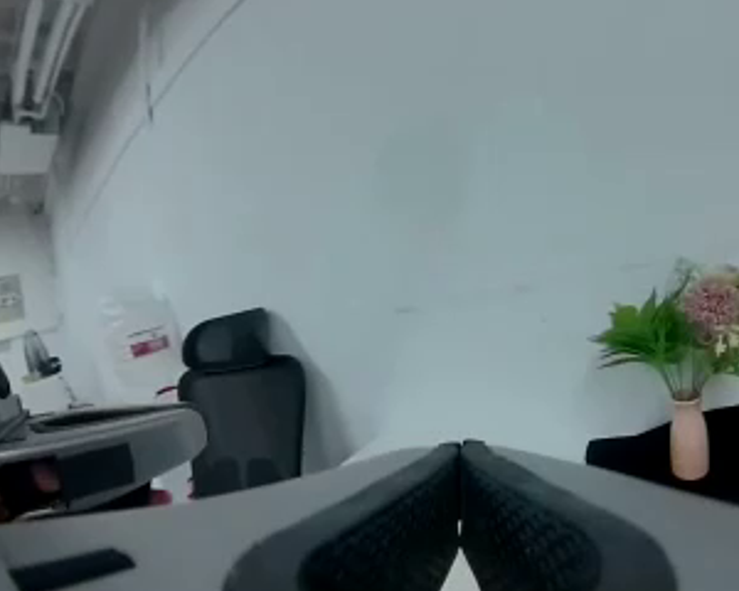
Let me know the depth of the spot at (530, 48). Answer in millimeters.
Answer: 519 millimetres
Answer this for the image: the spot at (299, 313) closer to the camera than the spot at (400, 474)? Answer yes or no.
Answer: No
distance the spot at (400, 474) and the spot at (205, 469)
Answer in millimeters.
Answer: 1238 millimetres
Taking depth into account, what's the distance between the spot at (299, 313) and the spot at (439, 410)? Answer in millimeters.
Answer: 458 millimetres
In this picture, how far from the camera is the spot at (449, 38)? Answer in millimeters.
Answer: 613 millimetres
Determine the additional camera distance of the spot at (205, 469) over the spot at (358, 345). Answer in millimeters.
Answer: 203 millimetres
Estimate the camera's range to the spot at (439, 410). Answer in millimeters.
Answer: 789 millimetres
